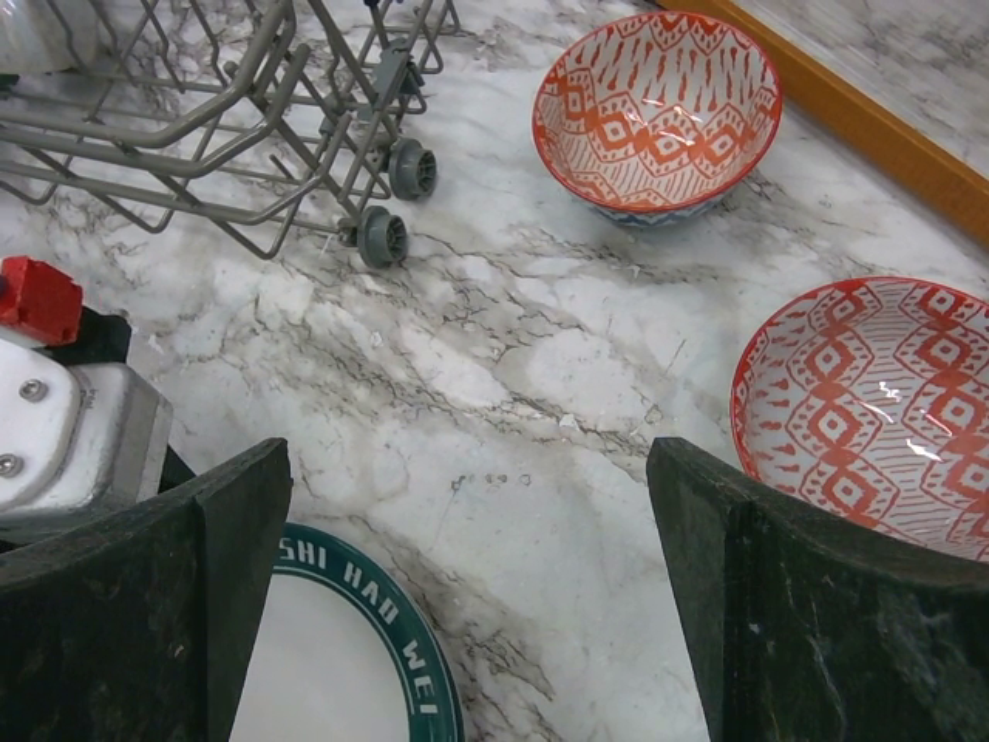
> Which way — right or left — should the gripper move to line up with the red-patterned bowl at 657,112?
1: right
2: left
1
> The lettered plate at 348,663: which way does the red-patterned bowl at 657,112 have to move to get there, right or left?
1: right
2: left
2
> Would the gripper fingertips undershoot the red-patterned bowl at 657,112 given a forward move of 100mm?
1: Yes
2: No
1
